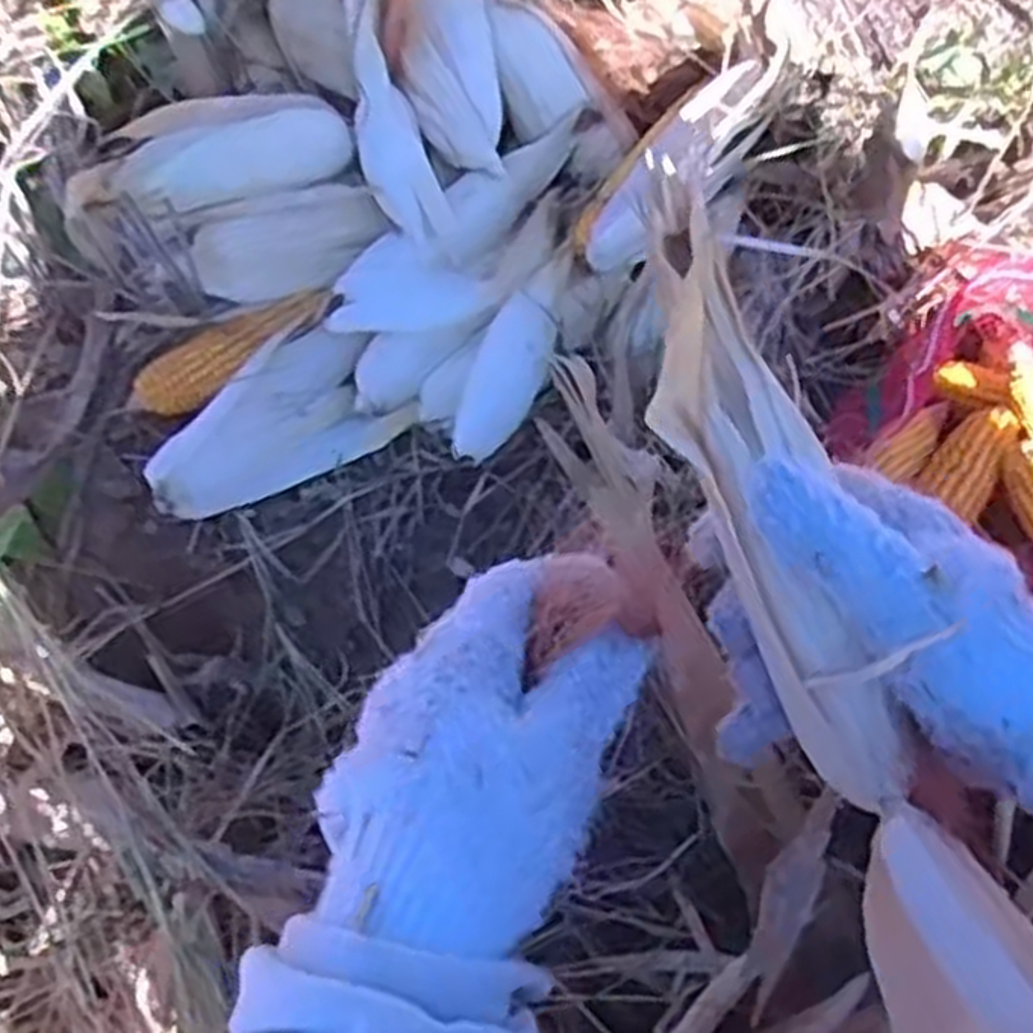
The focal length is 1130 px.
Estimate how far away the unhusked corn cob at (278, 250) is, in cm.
80.3
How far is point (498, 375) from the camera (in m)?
0.76
